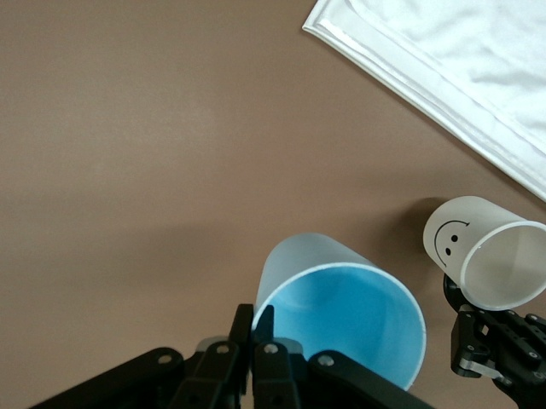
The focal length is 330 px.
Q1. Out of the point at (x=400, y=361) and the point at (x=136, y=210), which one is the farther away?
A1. the point at (x=136, y=210)

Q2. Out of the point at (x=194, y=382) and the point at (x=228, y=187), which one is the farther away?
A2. the point at (x=228, y=187)

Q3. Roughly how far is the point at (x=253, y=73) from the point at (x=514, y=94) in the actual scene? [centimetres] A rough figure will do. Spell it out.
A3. thirty centimetres

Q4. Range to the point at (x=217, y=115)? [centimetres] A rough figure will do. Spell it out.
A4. thirty-seven centimetres

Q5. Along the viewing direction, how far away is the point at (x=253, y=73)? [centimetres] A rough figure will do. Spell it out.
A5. thirty-seven centimetres

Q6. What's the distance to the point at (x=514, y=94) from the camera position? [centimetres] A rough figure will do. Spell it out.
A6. thirty-eight centimetres

